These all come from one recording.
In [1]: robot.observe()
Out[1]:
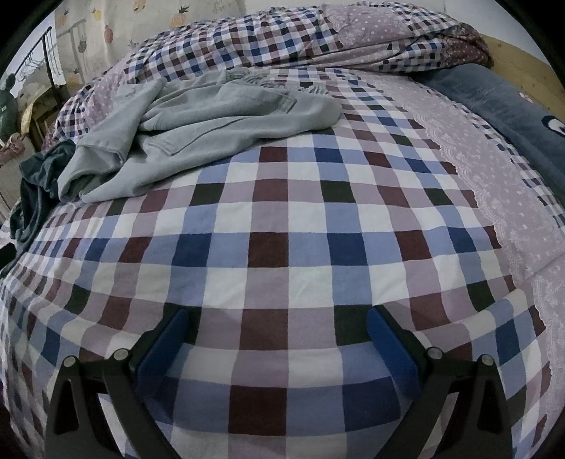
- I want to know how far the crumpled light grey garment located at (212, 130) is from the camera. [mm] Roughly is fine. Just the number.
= 187
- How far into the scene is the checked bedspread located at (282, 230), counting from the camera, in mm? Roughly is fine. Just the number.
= 139
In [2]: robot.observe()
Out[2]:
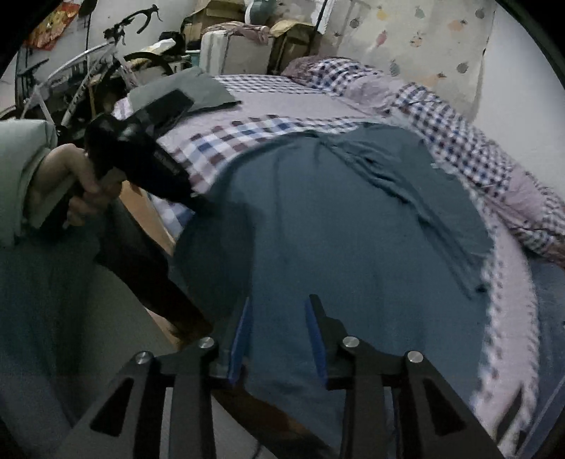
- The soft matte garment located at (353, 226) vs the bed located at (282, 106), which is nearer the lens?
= soft matte garment
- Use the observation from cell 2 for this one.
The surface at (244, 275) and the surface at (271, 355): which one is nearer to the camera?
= surface at (271, 355)
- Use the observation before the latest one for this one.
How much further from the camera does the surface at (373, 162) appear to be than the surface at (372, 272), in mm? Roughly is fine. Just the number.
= 58
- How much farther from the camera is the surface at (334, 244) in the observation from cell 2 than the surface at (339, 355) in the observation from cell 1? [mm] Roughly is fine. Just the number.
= 161
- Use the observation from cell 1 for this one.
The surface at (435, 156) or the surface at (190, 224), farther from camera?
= surface at (435, 156)
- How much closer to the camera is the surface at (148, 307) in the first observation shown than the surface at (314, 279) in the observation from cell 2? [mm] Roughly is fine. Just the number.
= 117
